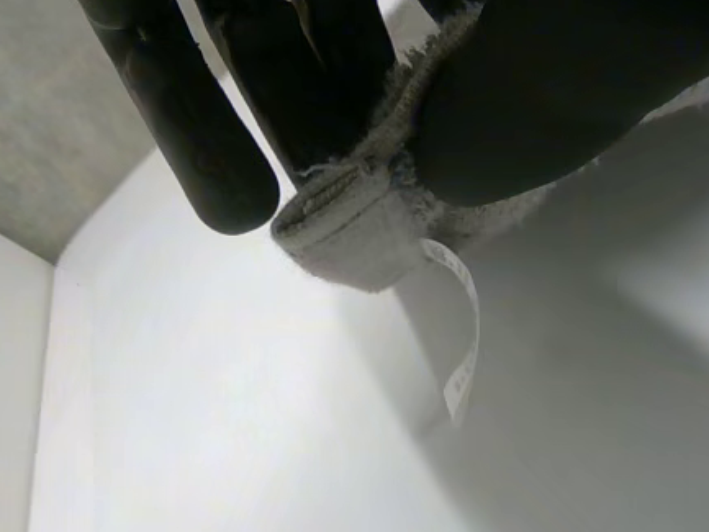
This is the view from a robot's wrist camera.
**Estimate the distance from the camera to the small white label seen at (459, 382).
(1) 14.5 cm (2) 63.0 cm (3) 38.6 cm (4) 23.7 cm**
(4)

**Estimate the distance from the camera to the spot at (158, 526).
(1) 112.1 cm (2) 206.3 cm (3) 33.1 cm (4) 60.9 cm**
(3)

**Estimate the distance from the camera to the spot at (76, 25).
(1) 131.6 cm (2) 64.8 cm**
(2)

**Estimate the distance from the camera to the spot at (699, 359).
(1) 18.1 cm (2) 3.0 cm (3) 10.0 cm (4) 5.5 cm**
(1)

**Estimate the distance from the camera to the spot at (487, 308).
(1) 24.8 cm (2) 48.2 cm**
(1)

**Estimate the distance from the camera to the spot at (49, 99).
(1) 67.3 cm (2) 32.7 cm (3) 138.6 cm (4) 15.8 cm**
(1)

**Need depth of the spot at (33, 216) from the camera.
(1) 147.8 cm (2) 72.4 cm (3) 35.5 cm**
(2)

